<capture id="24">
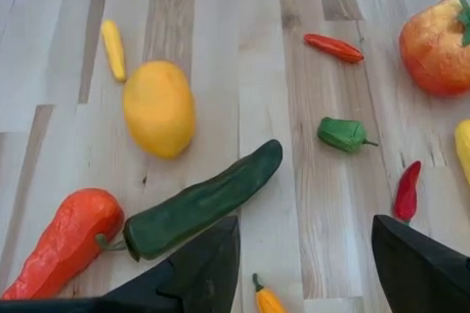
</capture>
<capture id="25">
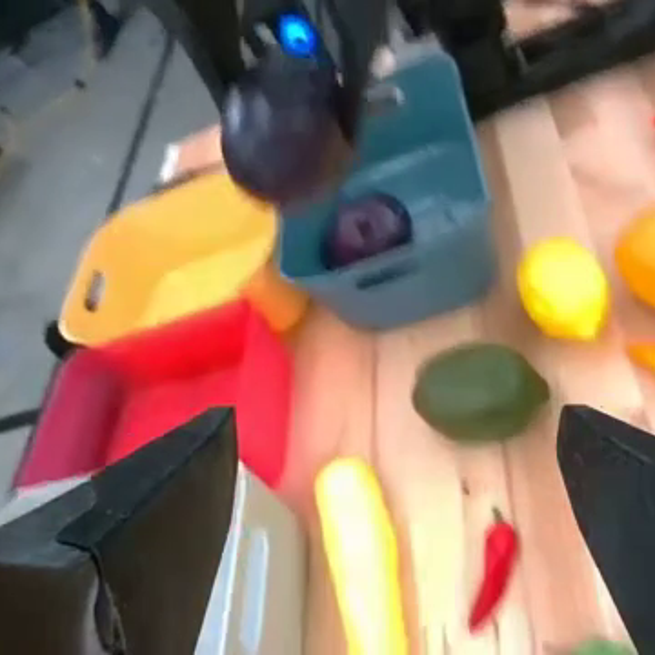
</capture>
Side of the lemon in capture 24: left.
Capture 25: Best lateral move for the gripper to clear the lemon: left.
